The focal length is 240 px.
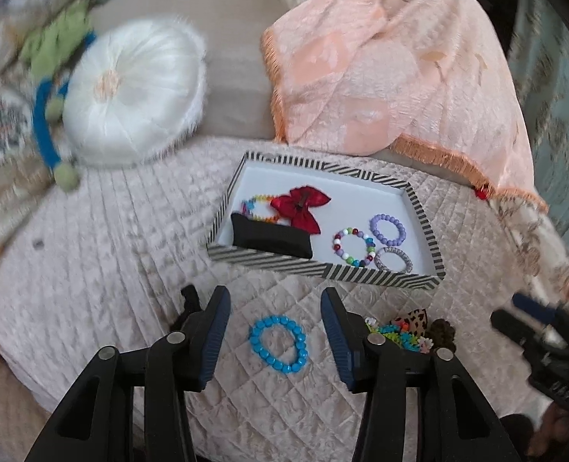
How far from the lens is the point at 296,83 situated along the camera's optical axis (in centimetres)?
44.4

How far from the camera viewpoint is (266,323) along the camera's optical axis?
24.4 cm

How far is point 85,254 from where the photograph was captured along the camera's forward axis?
0.895 feet

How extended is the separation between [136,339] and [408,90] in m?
0.67

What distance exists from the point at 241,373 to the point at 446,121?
25.73 inches

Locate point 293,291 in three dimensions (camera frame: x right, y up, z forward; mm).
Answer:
(11, -73, 285)

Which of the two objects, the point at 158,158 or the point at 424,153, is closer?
the point at 158,158

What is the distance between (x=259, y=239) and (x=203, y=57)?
44.0cm

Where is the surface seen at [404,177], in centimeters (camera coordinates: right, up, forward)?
(29.0, 13.1, 52.2)

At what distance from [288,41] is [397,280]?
1.742 feet

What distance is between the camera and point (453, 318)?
27.2 cm

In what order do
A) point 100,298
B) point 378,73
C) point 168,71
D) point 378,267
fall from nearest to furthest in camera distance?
point 100,298, point 378,267, point 168,71, point 378,73

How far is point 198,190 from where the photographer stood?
1.306 feet

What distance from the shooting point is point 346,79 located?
17.79 inches

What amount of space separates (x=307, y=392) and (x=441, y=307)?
22.9 cm

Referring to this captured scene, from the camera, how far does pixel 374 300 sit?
28.8 cm

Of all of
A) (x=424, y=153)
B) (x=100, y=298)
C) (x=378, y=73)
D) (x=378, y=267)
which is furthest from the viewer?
(x=424, y=153)

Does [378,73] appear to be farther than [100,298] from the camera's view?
Yes

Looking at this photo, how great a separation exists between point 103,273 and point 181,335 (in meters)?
0.28

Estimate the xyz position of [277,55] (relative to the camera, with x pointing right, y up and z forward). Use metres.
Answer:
(-0.010, 0.397, 0.439)

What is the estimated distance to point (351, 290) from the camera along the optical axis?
296 millimetres

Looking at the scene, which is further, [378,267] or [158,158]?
[158,158]

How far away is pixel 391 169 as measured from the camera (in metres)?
0.54
